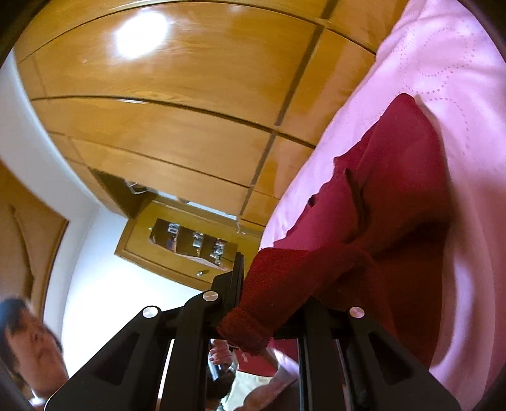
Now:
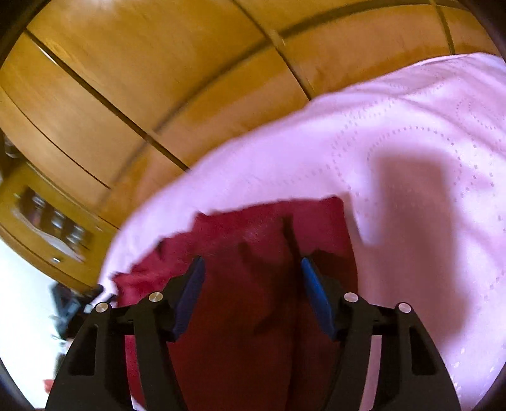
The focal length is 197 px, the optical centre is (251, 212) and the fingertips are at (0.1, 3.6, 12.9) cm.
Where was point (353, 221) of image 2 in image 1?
[426, 108]
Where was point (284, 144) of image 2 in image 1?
[373, 89]
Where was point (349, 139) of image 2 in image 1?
[406, 65]
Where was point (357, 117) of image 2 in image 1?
[403, 48]
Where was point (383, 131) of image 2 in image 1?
[419, 48]
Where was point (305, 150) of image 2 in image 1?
[386, 86]
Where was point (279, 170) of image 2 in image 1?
[378, 107]
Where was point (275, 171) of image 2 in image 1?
[376, 109]
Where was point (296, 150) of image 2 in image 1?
[381, 89]
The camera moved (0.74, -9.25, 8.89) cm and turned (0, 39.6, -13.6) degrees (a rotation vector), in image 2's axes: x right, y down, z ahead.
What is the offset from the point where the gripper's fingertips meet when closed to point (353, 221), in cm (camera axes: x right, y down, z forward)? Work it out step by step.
In image 1: (426, 108)
Lens distortion: too large to triangulate
Depth by eye: about 14.4 cm
Right of the camera: about 8.2 cm
Down from the camera: about 0.7 cm
From the fingertips = (right, down, depth) - fingertips = (8.2, 0.7, 14.4) - (0.1, 3.6, 12.9) = (8.1, -2.9, 1.5) cm
Would closing now pinch that exact spot? no
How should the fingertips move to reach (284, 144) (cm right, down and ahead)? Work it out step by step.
In image 1: (373, 89)
Lens distortion: too large to triangulate
Depth by eye: about 26.6 cm
Right of the camera: about 4.6 cm
Down from the camera: about -9.8 cm
From the fingertips = (right, down, depth) - fingertips = (4.6, -9.8, 26.6) - (0.1, 3.6, 12.9) = (4.5, -13.4, 13.7) cm
Would closing now pinch that exact spot? no
